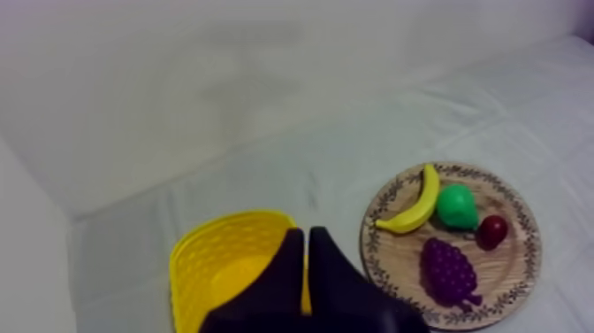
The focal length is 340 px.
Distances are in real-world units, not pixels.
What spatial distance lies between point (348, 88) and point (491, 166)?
0.357 m

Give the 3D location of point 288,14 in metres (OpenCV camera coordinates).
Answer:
(-0.015, -0.287, 0.591)

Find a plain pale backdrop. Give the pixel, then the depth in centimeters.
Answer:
(222,81), 63.0 centimeters

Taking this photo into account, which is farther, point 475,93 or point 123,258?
point 475,93

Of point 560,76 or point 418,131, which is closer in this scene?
point 418,131

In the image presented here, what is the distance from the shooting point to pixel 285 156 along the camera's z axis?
714mm

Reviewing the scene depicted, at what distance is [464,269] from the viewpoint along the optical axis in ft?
1.456

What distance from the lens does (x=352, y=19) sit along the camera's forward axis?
643 mm

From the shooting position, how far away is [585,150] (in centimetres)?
59.2

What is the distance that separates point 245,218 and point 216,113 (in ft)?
0.857

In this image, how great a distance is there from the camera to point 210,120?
26.54 inches

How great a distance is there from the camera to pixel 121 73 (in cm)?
53.6

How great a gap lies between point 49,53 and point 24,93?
9.6 cm

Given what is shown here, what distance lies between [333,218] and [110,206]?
0.495 m

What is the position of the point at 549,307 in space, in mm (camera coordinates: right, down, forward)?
(411, 225, 409)

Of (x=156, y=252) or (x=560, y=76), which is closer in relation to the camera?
(x=156, y=252)

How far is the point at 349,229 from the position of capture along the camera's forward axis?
0.580m

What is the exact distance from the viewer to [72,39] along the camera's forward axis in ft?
1.500
